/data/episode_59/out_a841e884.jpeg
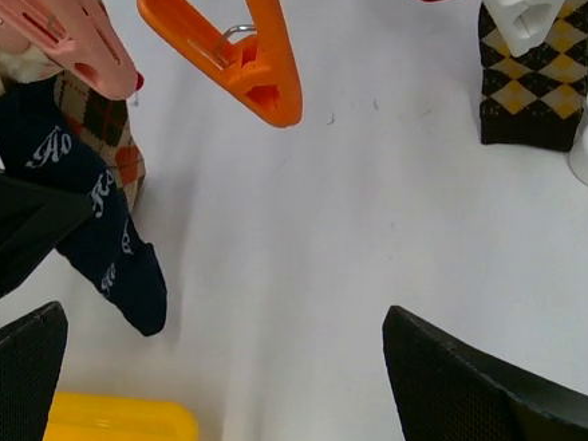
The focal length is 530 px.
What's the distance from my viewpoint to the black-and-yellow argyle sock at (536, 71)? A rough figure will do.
Maybe 397 mm.

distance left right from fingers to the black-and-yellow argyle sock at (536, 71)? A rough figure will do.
234 mm right to line up with the black-and-yellow argyle sock at (536, 71).

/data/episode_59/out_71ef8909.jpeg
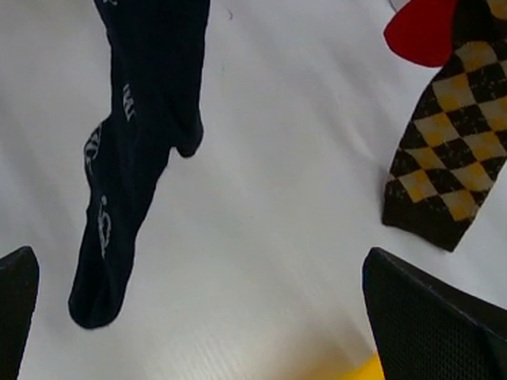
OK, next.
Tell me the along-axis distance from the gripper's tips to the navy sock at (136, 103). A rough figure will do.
47 mm along the approach axis.

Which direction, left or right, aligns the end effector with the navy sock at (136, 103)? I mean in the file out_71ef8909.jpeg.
Left, that's it.

